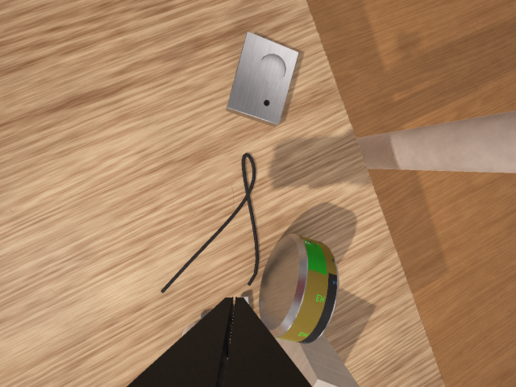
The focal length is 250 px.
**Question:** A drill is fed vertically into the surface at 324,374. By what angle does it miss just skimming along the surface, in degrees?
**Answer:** 0°

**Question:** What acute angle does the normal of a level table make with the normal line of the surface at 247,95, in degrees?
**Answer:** 0°

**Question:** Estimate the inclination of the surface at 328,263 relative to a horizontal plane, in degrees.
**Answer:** 52°

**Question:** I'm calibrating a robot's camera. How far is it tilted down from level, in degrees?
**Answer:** 77°

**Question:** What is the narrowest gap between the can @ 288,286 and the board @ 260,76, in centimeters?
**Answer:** 10cm

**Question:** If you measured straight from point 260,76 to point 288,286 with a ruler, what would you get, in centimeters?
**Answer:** 18cm

